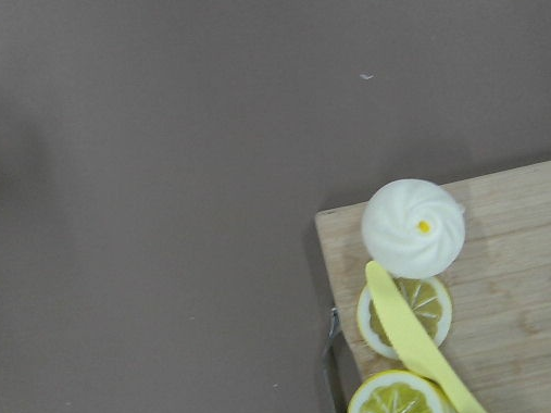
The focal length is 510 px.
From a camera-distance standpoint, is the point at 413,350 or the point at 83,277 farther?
the point at 83,277

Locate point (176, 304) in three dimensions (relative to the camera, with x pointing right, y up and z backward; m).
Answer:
(-0.066, -0.066, -0.339)

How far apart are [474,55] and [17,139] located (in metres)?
0.313

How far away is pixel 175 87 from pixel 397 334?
216 millimetres

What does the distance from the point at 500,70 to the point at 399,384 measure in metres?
0.214

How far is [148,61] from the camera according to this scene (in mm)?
344

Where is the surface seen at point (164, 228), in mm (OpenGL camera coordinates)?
(-74, -15, -341)

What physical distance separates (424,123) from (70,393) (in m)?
0.298

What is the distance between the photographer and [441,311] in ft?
1.025

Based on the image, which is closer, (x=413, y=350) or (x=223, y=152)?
(x=413, y=350)

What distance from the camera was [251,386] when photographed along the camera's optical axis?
336mm

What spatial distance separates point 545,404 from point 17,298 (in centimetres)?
34.9

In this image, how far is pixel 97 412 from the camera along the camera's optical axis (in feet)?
1.114

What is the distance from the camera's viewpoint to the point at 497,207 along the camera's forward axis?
31.8cm

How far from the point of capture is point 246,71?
1.120ft

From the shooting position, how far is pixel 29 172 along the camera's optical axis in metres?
0.345

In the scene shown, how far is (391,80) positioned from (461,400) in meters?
0.207

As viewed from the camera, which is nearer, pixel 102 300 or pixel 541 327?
pixel 541 327

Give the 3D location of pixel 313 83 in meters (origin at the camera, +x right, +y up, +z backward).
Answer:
(0.026, 0.083, -0.339)

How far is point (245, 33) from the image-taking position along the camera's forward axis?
0.342 meters

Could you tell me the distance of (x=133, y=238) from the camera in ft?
1.120
